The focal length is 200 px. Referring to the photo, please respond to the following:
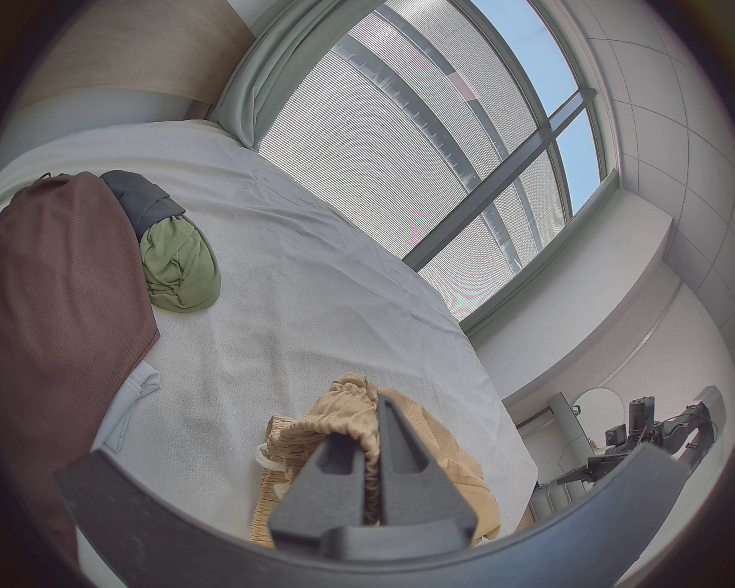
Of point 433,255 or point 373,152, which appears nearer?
point 373,152

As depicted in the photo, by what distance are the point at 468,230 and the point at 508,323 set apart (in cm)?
107.9

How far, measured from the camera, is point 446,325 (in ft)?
3.34

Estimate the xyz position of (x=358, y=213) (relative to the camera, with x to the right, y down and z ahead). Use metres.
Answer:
(-0.056, -0.528, 1.224)

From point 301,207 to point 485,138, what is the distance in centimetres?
134.9

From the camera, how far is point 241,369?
0.641ft

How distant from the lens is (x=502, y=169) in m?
1.13

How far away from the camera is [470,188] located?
4.131ft

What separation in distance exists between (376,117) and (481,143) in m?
0.76

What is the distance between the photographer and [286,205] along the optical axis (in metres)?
0.58

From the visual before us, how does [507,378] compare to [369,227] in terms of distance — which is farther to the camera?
[507,378]

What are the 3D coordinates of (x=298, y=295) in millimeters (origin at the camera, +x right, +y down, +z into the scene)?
(-127, 1, 353)

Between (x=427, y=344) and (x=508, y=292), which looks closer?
(x=427, y=344)

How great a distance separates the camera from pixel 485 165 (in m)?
1.15

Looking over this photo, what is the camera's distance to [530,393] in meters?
1.70

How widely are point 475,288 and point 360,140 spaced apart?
1558mm

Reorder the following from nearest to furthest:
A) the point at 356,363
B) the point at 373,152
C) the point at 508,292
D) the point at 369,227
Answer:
the point at 356,363 → the point at 373,152 → the point at 369,227 → the point at 508,292

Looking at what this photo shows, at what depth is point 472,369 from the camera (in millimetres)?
833

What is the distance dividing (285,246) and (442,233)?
1.25m

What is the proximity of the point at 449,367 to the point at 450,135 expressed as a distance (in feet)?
4.37

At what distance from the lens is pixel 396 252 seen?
4.930 feet

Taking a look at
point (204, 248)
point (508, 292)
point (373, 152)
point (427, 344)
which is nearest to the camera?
point (204, 248)

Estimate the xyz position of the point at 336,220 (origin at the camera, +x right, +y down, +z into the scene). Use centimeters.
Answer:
(-14.5, -35.2, 90.3)
